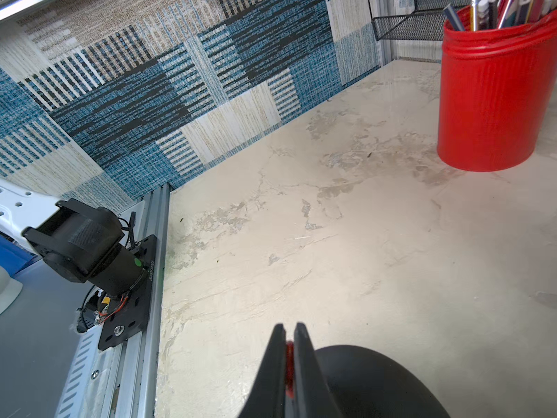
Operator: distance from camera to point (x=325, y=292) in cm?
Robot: 26.8 cm
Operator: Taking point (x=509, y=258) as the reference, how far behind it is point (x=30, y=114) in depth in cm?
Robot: 30.5 cm
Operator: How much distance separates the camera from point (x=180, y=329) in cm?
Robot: 31.9 cm
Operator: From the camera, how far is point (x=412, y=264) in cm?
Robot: 24.8 cm
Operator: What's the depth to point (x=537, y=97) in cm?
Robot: 22.6 cm
